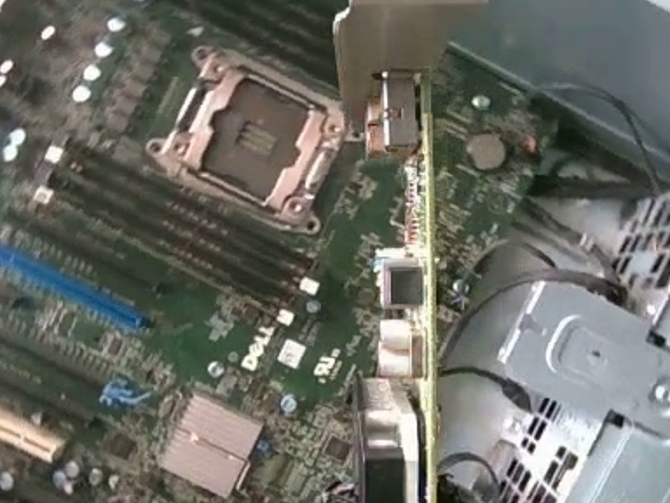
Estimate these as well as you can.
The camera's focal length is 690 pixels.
Depth order question: does the point at (642, 350) come after the point at (68, 2) going away from the camera? Answer yes or no.
=> no
Can you tell how far the point at (306, 135) is from the camera?
=> 37.5 centimeters
From the camera, how far is the point at (550, 348)?
=> 29.1 centimeters
What's the front-to-back distance from the point at (546, 294) to the point at (325, 484), relative to the camera?
=> 7.6 centimeters
Check whether the distance from the camera to the point at (199, 229) exceeds 16 centimeters. Answer yes or no.
=> yes
Report the point-to-point distance between the point at (642, 350) and the point at (199, 229).
=> 22.9 centimeters
